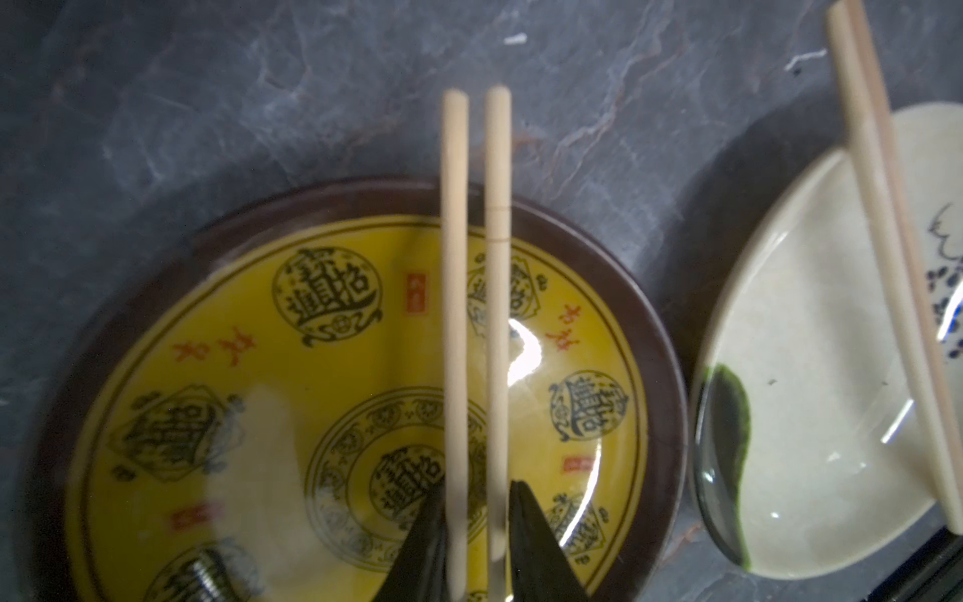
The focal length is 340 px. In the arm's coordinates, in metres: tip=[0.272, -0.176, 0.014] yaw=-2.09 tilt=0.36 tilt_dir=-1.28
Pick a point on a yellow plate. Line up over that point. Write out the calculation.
Yellow plate: pixel (234, 365)
Where the gripper would land: (478, 495)
Offset right in the picture ≈ -0.055 m
Offset up in the picture ≈ 0.042 m
Picture right, in the arm's axes = (cos(yaw), sin(yaw)) = (cos(-2.09), sin(-2.09)) = (-0.496, -0.868)
Picture up, in the arm's axes = (-sin(yaw), cos(yaw)) = (0.868, -0.496)
Move = offset right × picture right + offset up × picture up = -0.055 × (-0.496, -0.868) + 0.042 × (0.868, -0.496) = (0.064, 0.027) m
New position = tip + move = (0.272, -0.176) + (0.064, 0.027) = (0.336, -0.149) m
Length of the move = √(0.064² + 0.027²) = 0.069 m
Lined up before the move (within 0.02 m)? 0.069 ≥ 0.02, so no
